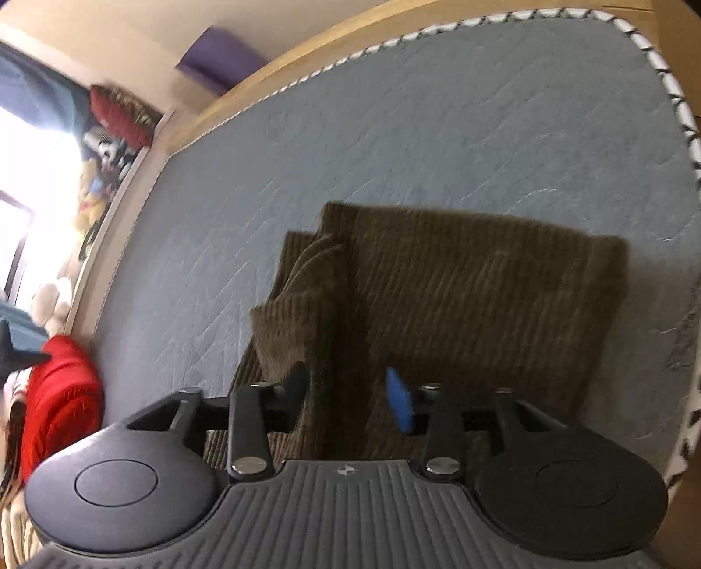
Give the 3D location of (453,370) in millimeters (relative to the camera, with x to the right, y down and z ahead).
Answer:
(49, 34, 137)

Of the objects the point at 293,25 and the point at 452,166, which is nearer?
the point at 452,166

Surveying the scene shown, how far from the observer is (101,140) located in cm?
110.0

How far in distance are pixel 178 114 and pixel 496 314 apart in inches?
60.09

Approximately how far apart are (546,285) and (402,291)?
7.1cm

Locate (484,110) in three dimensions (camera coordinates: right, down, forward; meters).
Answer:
(0.113, -0.145, 0.215)

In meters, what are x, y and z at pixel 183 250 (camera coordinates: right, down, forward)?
(-0.297, -0.079, 0.561)

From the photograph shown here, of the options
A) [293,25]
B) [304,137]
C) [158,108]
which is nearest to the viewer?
[304,137]

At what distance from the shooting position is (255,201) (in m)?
0.417

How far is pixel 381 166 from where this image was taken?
0.274m

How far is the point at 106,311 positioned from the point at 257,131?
100.8cm

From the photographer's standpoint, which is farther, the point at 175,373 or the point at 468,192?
the point at 175,373

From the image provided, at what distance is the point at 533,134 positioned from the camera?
0.180m

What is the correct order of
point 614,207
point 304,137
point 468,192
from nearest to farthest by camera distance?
point 614,207 < point 468,192 < point 304,137

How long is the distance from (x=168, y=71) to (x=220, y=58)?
45.9cm

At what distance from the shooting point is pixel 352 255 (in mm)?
186

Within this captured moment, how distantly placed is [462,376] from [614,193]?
0.458ft

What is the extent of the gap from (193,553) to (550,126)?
26.5 cm

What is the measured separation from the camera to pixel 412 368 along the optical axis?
0.482 feet

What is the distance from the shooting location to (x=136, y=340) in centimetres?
61.0

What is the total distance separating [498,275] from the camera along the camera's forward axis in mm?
136

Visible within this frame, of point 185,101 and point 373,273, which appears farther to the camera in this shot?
point 185,101

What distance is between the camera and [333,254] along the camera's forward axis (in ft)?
0.593
